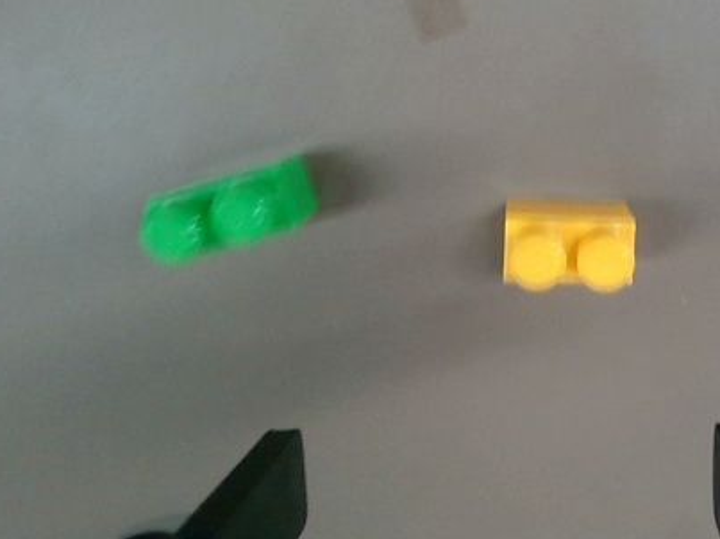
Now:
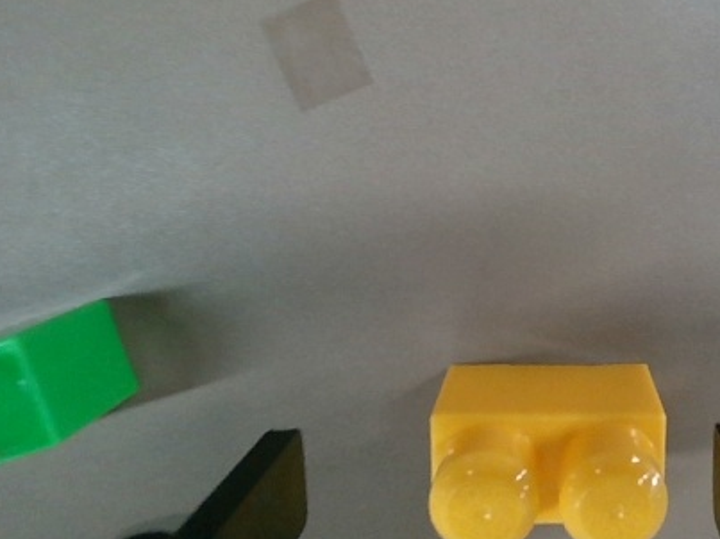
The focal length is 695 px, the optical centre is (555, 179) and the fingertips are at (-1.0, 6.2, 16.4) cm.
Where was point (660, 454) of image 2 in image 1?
[630, 243]
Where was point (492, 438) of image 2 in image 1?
[539, 231]
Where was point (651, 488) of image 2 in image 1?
[625, 256]
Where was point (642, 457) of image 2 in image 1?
[621, 242]
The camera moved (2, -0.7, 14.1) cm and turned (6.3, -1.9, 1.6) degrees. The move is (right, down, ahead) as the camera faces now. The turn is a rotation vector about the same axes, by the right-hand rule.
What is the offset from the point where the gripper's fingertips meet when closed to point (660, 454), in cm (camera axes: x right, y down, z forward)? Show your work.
Match in image 1: (630, 243)
Lens distortion: small
Corrected for the turn = (630, 243) rotated by (-6.3, 1.9, -1.6) degrees = (658, 319)
Shift in y = 319 - 454 = -135 px
Pixels from centre = 319 - 179 = 140 px
Depth = (focal length × move down - pixels from centre × move ahead) / shift = (695 × (-0.7) - 140 × 14.1) / (-135) = (-486.5 - 1974) / (-135) = -2460.5 / (-135) = 18.2 cm
Right of the camera = (x - centre x) × depth / focal length = (660 - 555) × 18.2 / 695 = 2.7 cm
Down from the camera = (y - centre y) × depth / focal length = (454 - 179) × 18.2 / 695 = 7.2 cm
From the fingertips = (right, down, depth) - fingertips = (2.7, 7.2, 18.2) - (-1.0, 6.2, 16.4) = (3.7, 1.0, 1.8) cm
Between the fingers? no
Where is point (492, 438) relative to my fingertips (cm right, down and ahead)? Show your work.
Match in image 1: (539, 231)
Lens distortion: small
Corrected for the turn = (539, 231) rotated by (-6.3, 1.9, -1.6) degrees = (565, 309)
Shift in y = 309 - 438 = -129 px
Pixels from centre = 309 - 179 = 130 px
Depth = (focal length × move down - pixels from centre × move ahead) / shift = (695 × (-0.7) - 130 × 14.1) / (-129) = (-486.5 - 1833) / (-129) = -2319.5 / (-129) = 18.0 cm
Right of the camera = (x - centre x) × depth / focal length = (492 - 555) × 18.0 / 695 = -1.6 cm
Down from the camera = (y - centre y) × depth / focal length = (438 - 179) × 18.0 / 695 = 6.7 cm
From the fingertips = (right, down, depth) - fingertips = (-1.6, 6.7, 18.0) - (-1.0, 6.2, 16.4) = (-0.6, 0.5, 1.6) cm
Between the fingers? no
